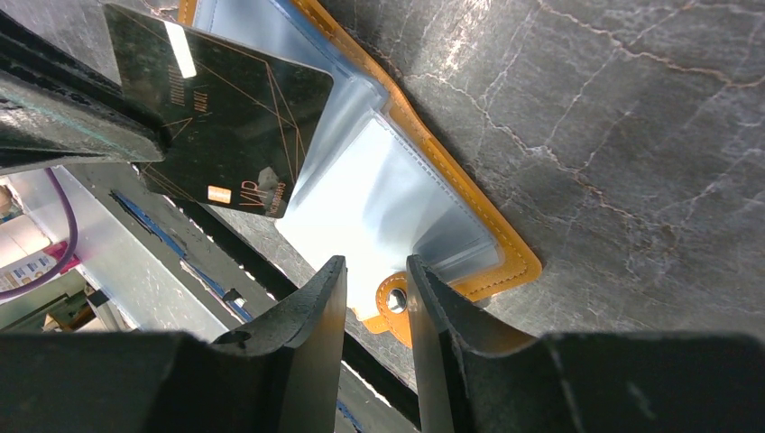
Would a move to the left bring the gripper in line with the black card? (yes/no)
Answer:
Yes
How far does the TCP still need to travel forward to reach the level of the black card in centimetres?
Answer:
The forward distance from the fingertips along the approach axis to the black card is 2.0 centimeters.
